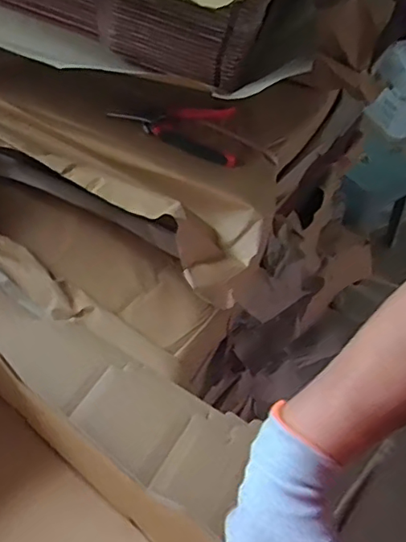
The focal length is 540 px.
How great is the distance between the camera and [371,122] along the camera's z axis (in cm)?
255.8

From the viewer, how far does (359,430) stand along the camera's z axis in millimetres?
344

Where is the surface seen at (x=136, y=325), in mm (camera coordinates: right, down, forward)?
(-84, 66, 683)

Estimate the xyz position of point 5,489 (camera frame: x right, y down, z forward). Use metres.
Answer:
(-0.188, 0.204, 0.526)

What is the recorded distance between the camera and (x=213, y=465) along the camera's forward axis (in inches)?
22.53

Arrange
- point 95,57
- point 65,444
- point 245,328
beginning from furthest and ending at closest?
point 245,328 → point 95,57 → point 65,444

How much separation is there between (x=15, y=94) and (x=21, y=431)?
440 millimetres

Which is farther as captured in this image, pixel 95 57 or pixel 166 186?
pixel 166 186

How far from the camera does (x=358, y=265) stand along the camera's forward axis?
1.622 metres

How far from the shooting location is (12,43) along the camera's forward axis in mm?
578

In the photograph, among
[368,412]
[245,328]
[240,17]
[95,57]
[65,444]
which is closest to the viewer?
[368,412]

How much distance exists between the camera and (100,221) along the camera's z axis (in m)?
0.754

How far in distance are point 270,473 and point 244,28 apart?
36.8cm

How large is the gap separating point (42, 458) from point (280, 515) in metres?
0.282

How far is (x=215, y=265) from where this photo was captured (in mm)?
622

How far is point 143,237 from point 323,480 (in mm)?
450

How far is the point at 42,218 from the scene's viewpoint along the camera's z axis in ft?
2.499

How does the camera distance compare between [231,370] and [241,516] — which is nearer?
[241,516]

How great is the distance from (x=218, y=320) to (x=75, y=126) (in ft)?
1.160

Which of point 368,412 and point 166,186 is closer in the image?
point 368,412

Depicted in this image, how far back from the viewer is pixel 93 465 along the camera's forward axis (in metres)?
0.531

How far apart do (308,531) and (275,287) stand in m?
0.368

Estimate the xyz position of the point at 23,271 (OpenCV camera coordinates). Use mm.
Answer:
(-227, 1, 674)
